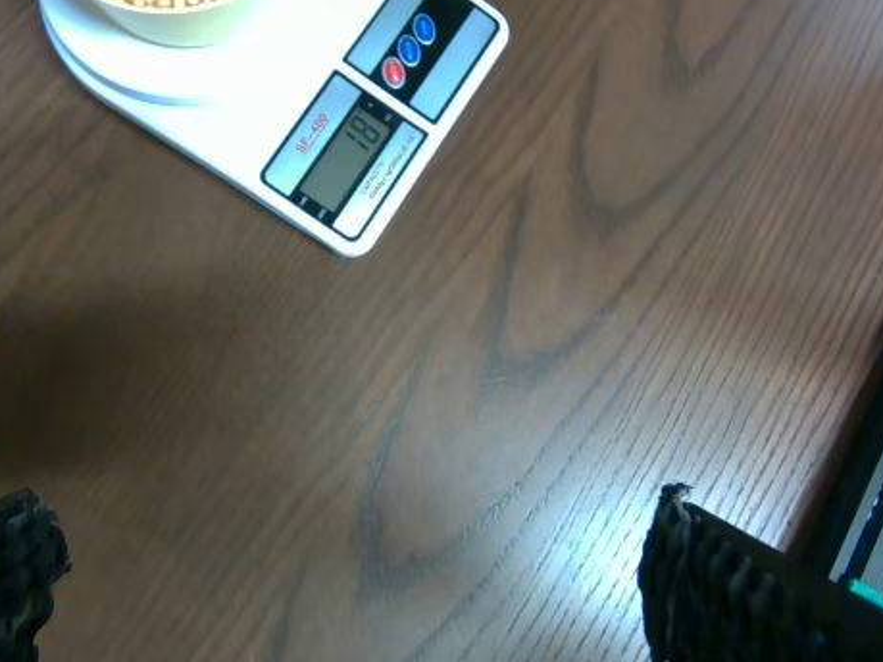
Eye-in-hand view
sideways move needed to align with the display near 358,141?
0.001 m right.
In the direction the gripper is pointing, how far off is the scale near 310,106?
Around 0.244 m.
What's the depth to the display near 358,141?
Around 0.303 m.
